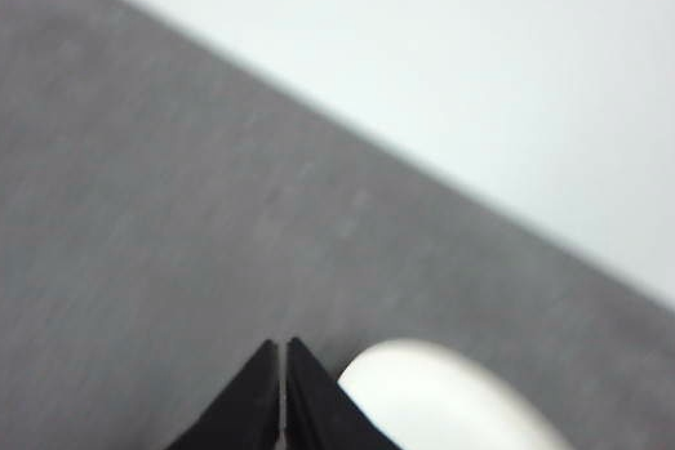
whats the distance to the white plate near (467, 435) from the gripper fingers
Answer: 28 centimetres
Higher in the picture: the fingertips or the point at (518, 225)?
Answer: the point at (518, 225)
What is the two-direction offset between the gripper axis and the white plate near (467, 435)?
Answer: right by 11 centimetres and down by 18 centimetres
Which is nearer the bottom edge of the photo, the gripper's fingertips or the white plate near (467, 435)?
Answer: the white plate near (467, 435)
